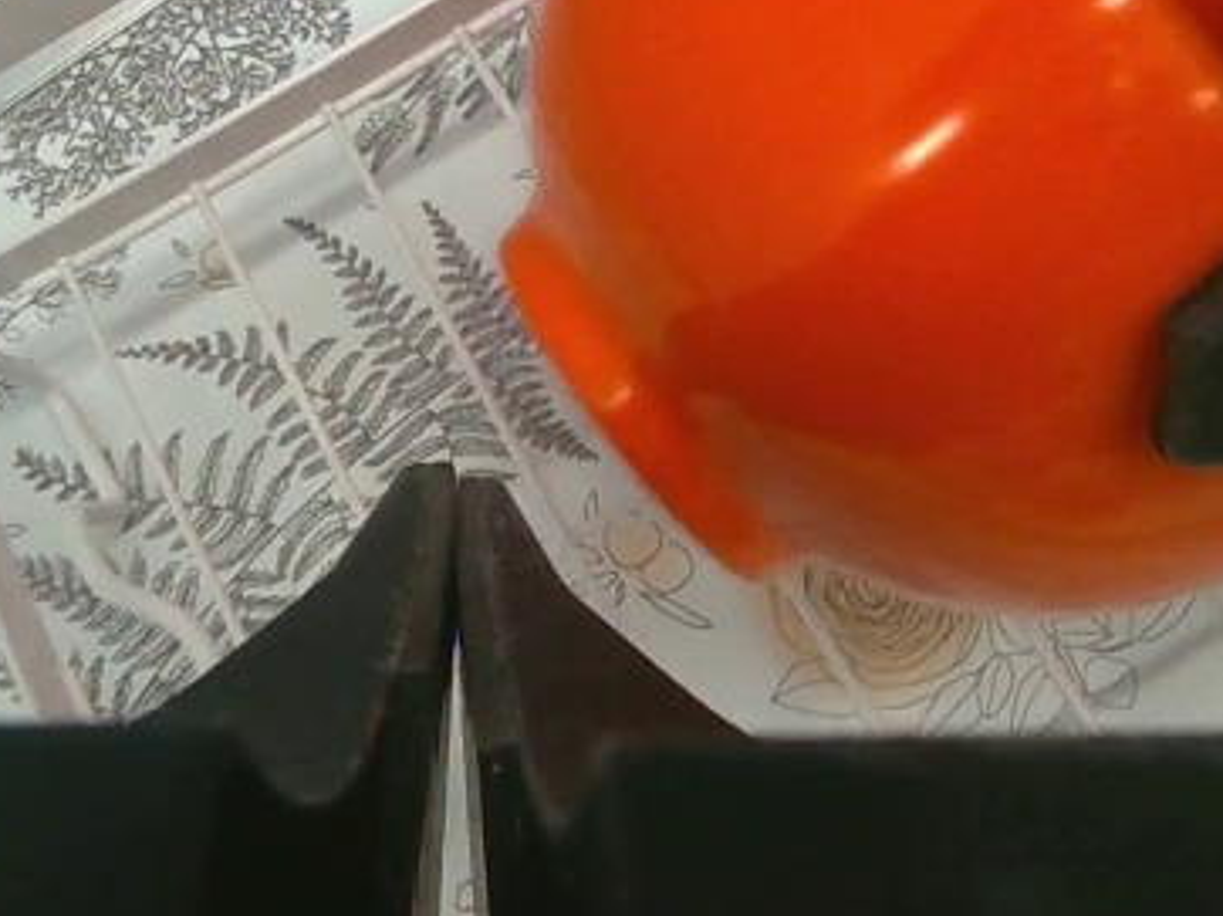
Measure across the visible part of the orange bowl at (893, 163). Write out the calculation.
Actual span ≈ 6.4 cm
Edge pixels: (657, 489), (1170, 14)
Apparent span = √((1170 - 657)² + (489 - 14)²) = 699 px
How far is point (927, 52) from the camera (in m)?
0.107
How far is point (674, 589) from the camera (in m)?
0.243
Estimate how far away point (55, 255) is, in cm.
26.4
